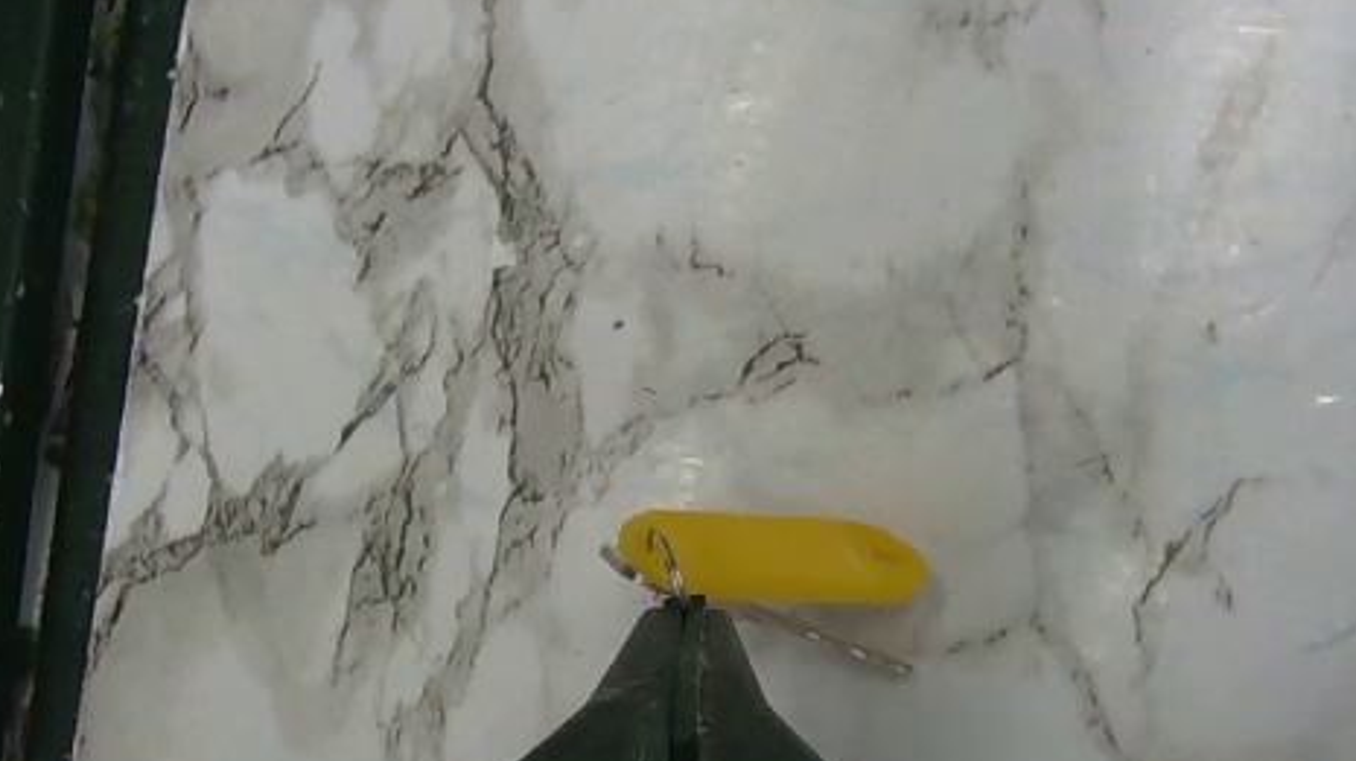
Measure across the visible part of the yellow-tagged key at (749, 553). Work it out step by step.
True size: about 4.4 cm
Edge pixels: (636, 516), (905, 605)
Apparent size = sqrt((905 - 636)^2 + (605 - 516)^2) = 283 px
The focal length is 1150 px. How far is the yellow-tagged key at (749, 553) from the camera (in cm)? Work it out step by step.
Distance = focal length * true size / apparent size = 1150 * 4.4 / 283 = 17.9 cm
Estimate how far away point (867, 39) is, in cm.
18.0
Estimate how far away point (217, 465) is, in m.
0.215
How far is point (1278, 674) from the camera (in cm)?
17.3
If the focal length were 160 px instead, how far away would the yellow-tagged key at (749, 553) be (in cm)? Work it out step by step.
Distance = focal length * true size / apparent size = 160 * 4.4 / 283 = 2.5 cm
